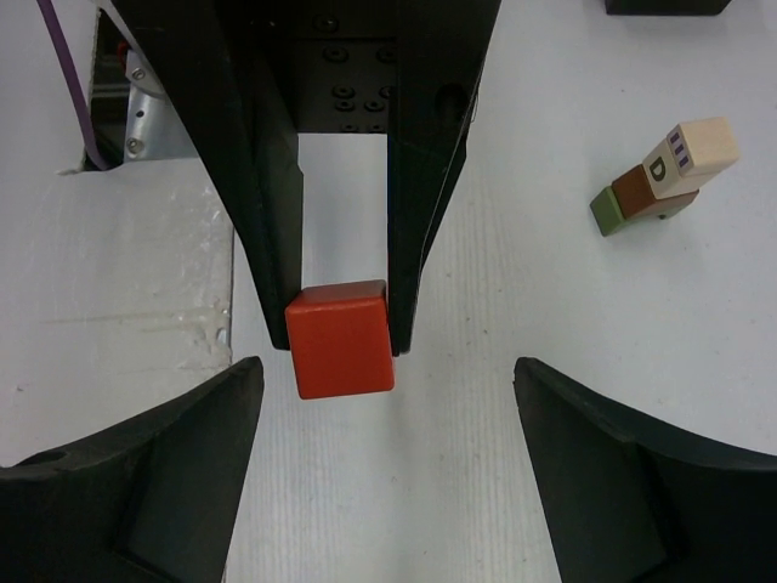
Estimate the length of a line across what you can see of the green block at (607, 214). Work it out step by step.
Real size: about 3.1 cm
Edge pixels: (599, 194), (615, 231)
Size in the image = sqrt((615 - 599)^2 + (231 - 194)^2) = 40 px
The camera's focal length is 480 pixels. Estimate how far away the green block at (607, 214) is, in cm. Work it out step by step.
Depth = focal length * real size / size in the image = 480 * 3.1 / 40 = 37.2 cm
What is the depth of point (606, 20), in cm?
42.0
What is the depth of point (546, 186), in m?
0.379
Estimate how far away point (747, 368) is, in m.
0.344
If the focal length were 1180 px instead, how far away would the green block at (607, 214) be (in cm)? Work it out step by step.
Depth = focal length * real size / size in the image = 1180 * 3.1 / 40 = 91.5 cm
